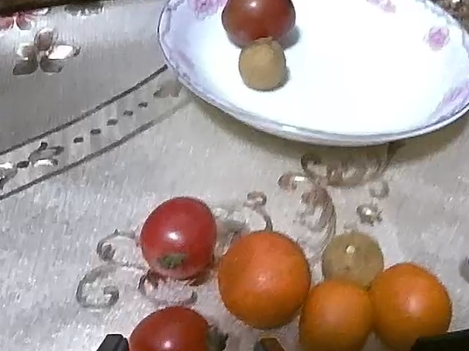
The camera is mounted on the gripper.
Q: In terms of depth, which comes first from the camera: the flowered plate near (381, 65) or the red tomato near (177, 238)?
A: The red tomato
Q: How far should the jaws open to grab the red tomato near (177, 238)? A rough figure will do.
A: 3 centimeters
